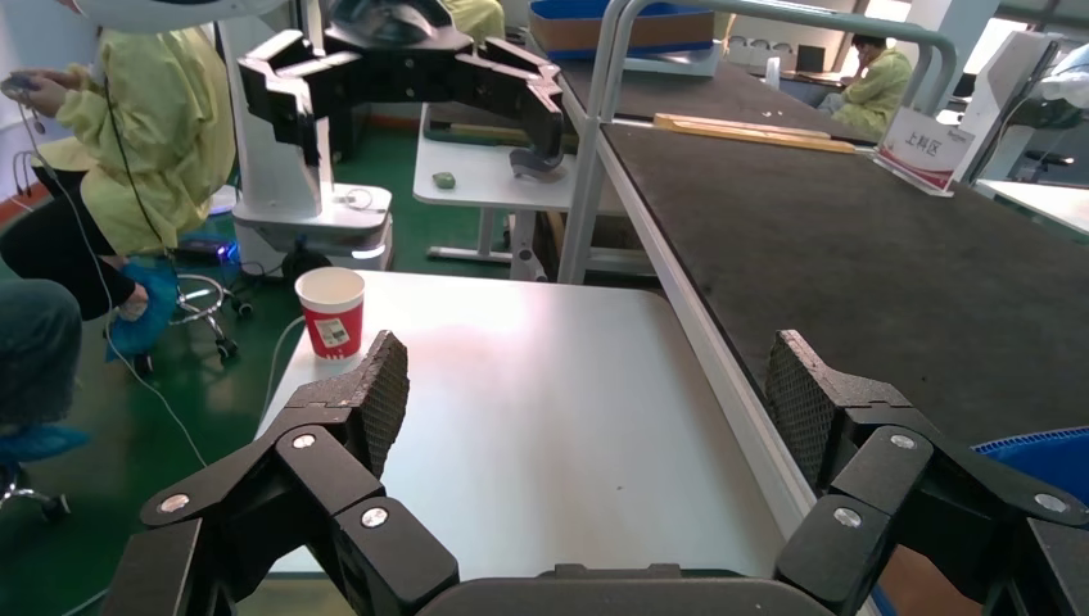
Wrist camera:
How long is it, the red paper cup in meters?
0.122

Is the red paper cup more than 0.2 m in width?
no

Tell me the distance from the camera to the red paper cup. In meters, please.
0.729

